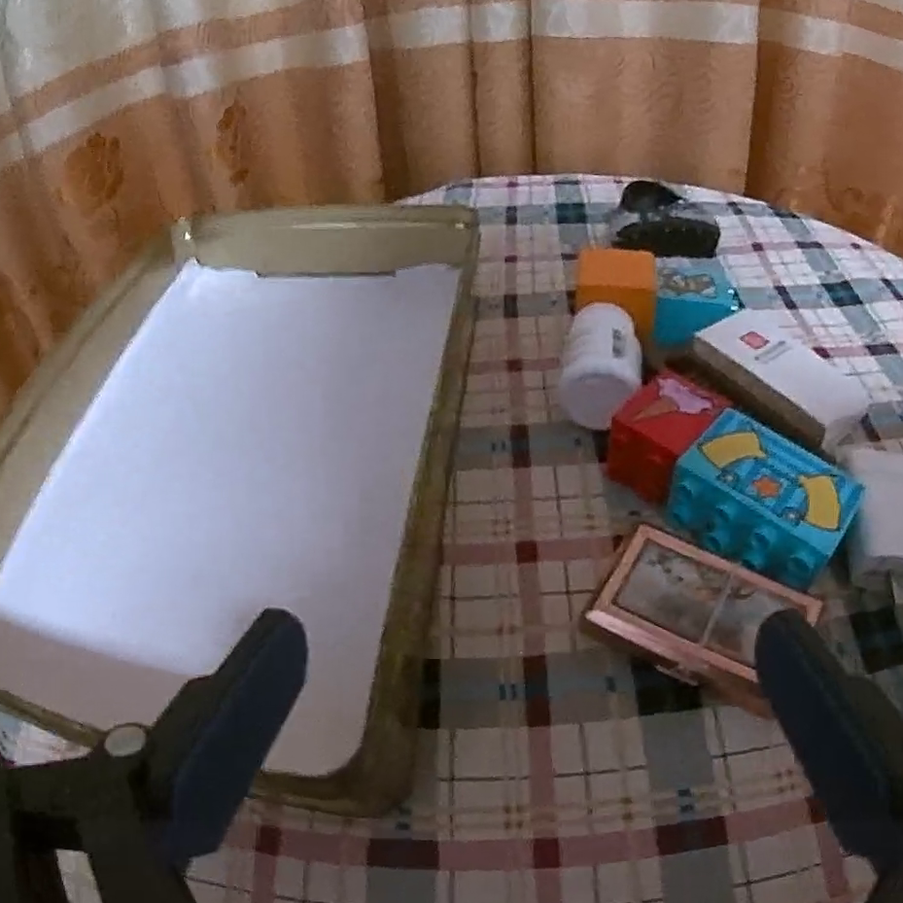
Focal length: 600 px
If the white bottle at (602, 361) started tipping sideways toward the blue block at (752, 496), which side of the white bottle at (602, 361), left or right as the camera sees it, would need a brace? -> Right.
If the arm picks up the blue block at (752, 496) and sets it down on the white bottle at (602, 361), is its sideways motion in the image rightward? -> No.
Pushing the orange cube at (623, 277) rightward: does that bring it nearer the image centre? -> No.
